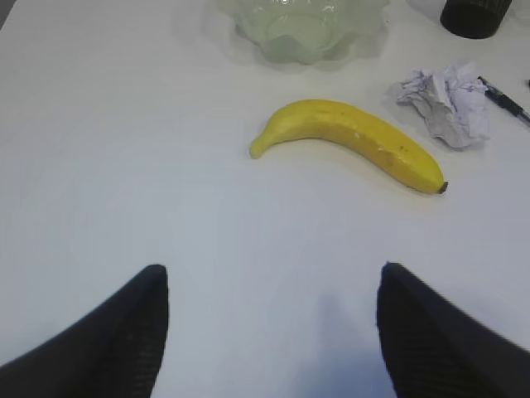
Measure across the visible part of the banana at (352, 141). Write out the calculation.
Actual span ≈ 16.7 cm
Opposite edges: (267, 124), (432, 157)
Apparent span = √((432 - 267)² + (157 - 124)²) = 168 px
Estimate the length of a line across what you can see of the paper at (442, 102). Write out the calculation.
Actual span ≈ 8.0 cm
Opposite edges: (437, 72), (451, 147)
Apparent span = √((451 - 437)² + (147 - 72)²) = 76 px
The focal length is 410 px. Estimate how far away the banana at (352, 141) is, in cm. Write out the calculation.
Depth = focal length · actual span / apparent span = 410 · 16.7 / 168 = 40.8 cm
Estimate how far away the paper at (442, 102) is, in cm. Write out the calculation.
Depth = focal length · actual span / apparent span = 410 · 8.0 / 76 = 43.2 cm
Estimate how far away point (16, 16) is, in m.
0.580
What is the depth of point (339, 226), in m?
0.385
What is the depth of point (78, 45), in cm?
54.2
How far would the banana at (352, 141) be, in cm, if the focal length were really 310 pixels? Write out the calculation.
Depth = focal length · actual span / apparent span = 310 · 16.7 / 168 = 30.8 cm
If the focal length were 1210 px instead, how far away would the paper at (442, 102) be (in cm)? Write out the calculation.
Depth = focal length · actual span / apparent span = 1210 · 8.0 / 76 = 127.4 cm
